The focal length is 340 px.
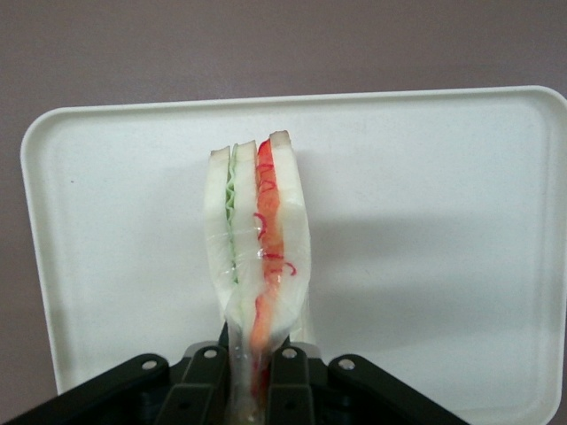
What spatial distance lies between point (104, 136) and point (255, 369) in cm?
19.4

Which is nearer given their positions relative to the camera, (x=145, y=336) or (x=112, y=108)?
(x=112, y=108)

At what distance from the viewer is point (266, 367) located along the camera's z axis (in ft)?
0.403

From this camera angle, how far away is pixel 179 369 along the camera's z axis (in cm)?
11.5

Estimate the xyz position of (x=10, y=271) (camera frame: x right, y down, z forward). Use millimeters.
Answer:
(-201, 39, 249)

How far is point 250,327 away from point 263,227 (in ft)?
0.144

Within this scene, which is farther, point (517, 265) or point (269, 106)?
point (517, 265)

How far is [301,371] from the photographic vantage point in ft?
0.352

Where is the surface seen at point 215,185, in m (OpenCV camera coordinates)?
(-0.035, -0.016, 0.171)

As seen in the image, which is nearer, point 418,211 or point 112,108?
point 112,108

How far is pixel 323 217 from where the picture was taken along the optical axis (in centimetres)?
24.7

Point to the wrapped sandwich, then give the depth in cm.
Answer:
(257, 238), 15.2 cm

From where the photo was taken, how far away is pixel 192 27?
231 mm

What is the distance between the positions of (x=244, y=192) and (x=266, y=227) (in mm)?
24

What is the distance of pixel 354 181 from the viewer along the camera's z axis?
24.6 cm

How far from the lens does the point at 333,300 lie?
0.833ft

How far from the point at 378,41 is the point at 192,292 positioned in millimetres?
222

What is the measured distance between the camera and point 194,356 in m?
0.117
